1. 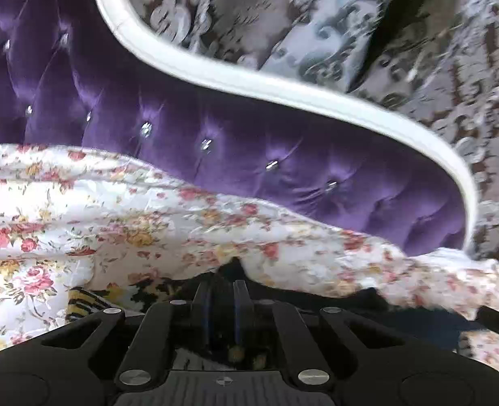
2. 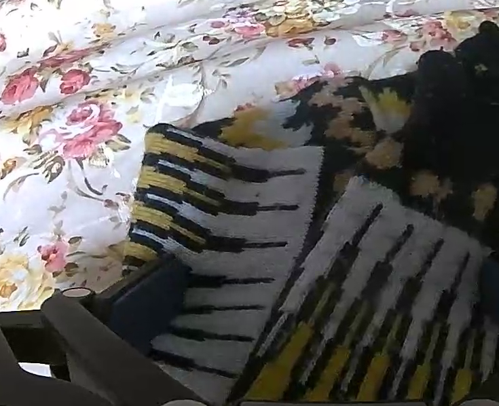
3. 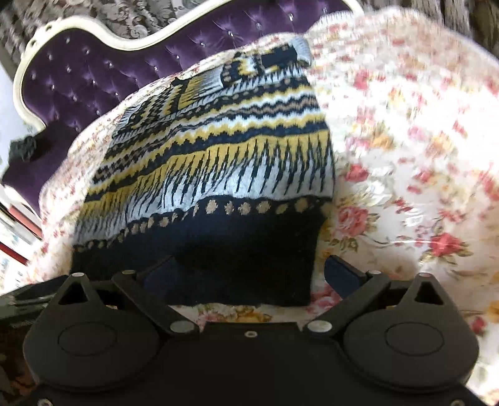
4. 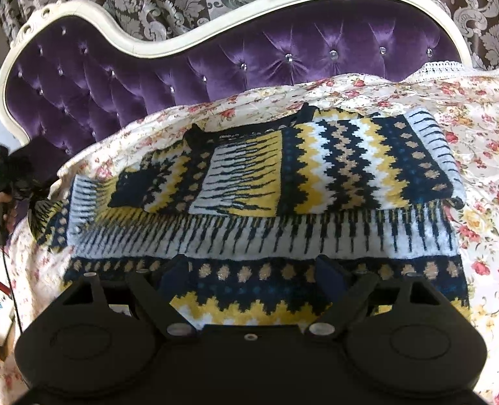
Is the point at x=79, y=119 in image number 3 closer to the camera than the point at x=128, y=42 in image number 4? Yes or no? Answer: no
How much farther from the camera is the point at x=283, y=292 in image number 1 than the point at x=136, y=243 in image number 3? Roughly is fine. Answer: 79 mm
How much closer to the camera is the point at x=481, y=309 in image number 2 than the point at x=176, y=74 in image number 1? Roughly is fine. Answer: 281 mm
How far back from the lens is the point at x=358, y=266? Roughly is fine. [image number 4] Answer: 144 mm
